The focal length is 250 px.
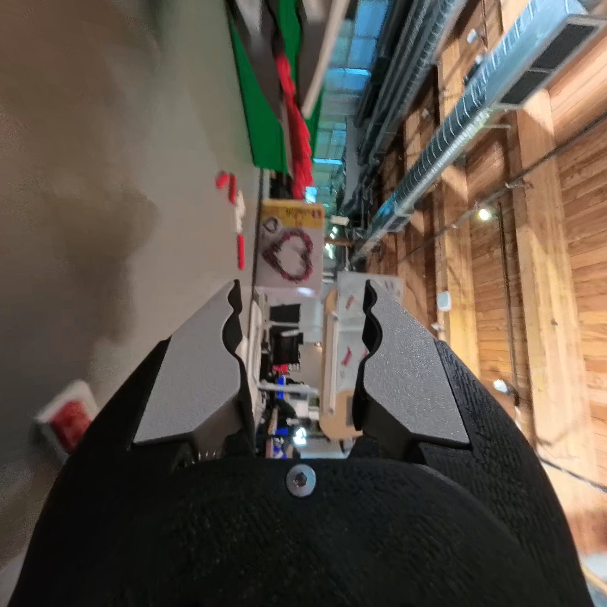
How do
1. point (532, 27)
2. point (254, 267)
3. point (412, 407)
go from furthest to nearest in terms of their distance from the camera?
point (532, 27) > point (254, 267) > point (412, 407)

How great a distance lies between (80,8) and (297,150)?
8.8cm

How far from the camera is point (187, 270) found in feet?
0.603

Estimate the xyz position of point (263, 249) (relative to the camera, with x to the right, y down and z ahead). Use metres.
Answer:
(-0.085, -0.114, 0.538)

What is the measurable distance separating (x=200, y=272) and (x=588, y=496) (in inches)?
133.42

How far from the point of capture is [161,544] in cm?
4.2

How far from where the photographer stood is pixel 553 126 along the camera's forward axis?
2581 millimetres

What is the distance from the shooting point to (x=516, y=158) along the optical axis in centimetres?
257.8

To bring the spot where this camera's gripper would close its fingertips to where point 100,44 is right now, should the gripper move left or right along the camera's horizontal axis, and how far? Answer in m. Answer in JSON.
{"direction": "left", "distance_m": 0.075}

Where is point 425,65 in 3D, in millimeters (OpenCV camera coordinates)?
(2023, -3939, 4217)

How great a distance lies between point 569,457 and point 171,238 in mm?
3259

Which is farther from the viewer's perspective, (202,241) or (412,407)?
(202,241)

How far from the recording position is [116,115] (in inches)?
4.11

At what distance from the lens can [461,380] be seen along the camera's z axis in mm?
75

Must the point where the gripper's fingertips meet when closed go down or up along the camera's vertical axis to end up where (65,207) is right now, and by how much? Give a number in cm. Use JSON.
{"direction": "up", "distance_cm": 1.8}

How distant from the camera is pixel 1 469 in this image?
0.068m

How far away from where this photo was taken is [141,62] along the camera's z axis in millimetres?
119

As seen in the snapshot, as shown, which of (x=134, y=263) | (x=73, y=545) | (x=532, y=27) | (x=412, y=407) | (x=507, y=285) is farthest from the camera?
(x=507, y=285)

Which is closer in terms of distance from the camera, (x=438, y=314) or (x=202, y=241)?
(x=202, y=241)

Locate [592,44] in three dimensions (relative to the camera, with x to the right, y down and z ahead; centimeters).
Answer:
(258.5, -231.6, 227.7)

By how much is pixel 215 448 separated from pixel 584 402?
330.1 centimetres

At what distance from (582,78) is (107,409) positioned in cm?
405.3

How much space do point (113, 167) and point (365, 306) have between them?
4.89 inches

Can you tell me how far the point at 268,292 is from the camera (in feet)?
1.862

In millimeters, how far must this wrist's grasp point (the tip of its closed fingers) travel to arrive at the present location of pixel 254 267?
367

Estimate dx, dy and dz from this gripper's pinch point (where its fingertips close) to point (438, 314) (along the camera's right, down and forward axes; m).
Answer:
(2.325, 0.197, 4.247)
